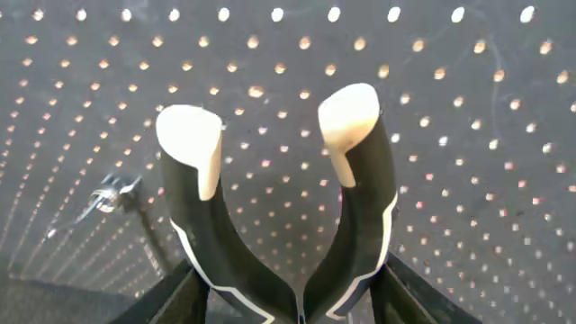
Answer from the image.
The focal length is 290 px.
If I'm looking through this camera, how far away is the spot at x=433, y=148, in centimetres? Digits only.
16.1
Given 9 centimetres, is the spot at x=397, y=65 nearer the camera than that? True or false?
False.
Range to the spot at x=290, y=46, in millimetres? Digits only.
141
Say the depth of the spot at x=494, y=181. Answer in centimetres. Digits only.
16.6
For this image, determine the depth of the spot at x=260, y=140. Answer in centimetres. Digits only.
18.2
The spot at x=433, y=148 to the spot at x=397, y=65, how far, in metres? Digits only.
0.054
